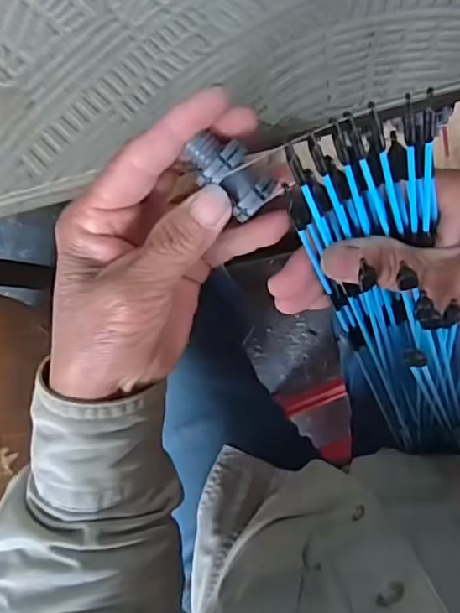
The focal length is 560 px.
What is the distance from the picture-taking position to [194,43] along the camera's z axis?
0.32m

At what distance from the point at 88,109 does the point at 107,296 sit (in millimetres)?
152

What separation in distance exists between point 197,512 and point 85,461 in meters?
0.24

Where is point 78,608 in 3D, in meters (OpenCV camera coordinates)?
(-0.067, 0.139, 0.280)

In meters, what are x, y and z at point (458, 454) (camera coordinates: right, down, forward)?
(0.181, 0.116, 0.422)

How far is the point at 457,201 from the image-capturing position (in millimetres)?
221

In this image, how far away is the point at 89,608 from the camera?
0.919 feet

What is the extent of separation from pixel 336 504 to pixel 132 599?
162 mm

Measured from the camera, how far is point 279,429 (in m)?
0.56

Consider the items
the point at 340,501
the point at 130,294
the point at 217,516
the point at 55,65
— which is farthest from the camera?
the point at 217,516

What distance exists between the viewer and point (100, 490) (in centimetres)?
27.3

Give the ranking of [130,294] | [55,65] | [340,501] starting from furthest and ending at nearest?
[340,501] > [55,65] > [130,294]

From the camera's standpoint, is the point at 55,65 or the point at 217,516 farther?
the point at 217,516

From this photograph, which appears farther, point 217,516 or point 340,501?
point 217,516

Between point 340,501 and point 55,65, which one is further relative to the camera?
point 340,501

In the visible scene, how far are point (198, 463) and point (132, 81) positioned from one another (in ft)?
1.06

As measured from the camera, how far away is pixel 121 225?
0.24 metres

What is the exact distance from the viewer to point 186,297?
0.880 feet

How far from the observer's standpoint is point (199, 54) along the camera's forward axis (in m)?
0.32

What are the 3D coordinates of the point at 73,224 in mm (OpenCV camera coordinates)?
(-62, -34, 239)

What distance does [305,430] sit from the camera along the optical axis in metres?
1.04

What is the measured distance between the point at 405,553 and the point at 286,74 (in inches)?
10.10

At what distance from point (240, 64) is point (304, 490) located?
304 millimetres
